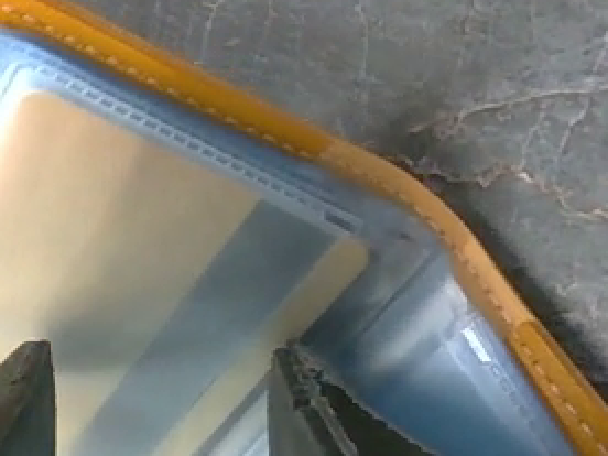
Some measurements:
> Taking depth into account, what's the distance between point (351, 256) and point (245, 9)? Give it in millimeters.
70mm.
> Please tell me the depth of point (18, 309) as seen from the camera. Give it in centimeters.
13.6cm.
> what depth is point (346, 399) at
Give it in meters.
0.117m.
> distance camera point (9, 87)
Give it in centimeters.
11.8cm.
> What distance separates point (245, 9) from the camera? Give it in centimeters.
18.4cm.
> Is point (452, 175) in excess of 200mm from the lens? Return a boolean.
False
